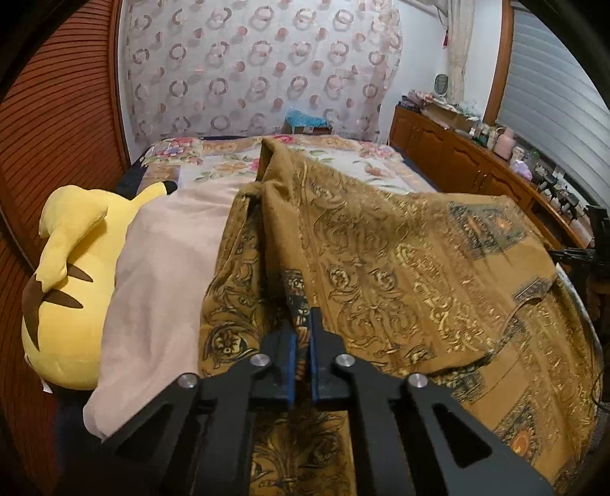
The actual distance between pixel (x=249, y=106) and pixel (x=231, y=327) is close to 188 cm.
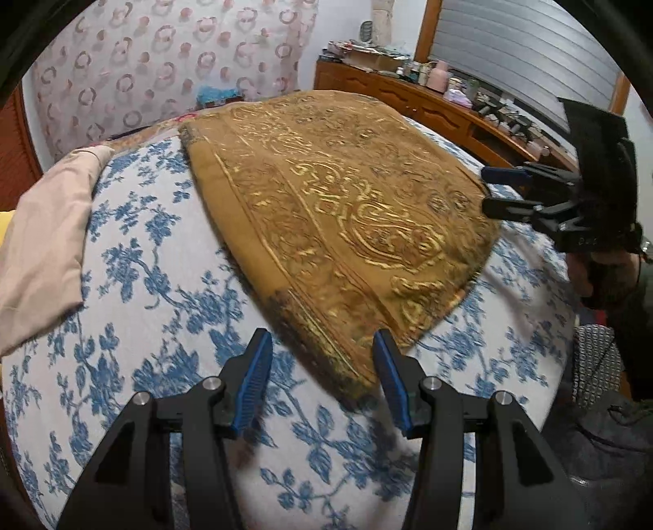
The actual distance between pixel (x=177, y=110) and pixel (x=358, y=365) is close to 206 cm.
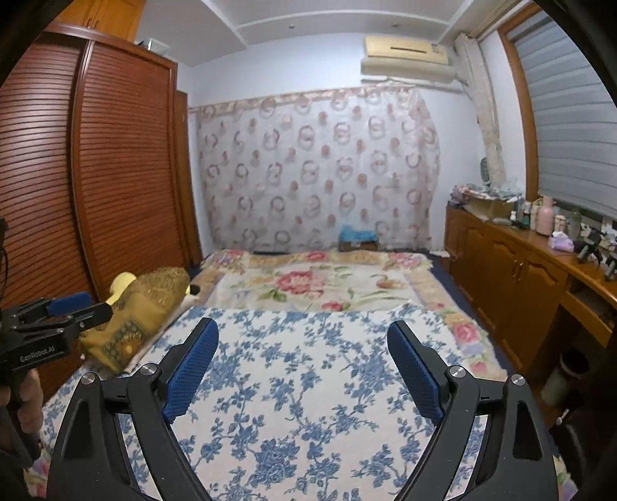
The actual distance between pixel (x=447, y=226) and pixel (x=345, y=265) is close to 126 cm.
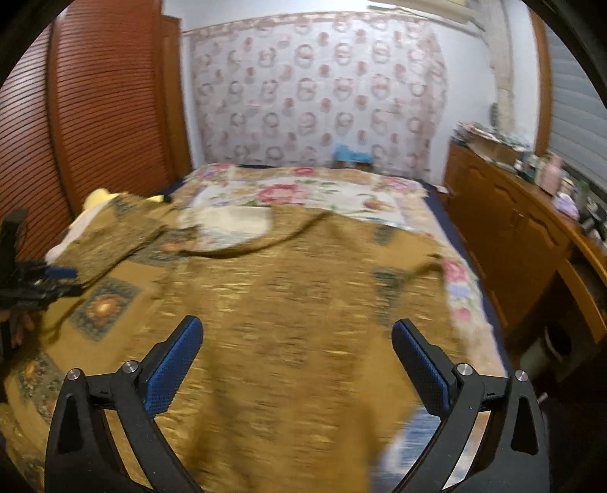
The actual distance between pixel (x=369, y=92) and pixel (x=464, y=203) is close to 114 cm.
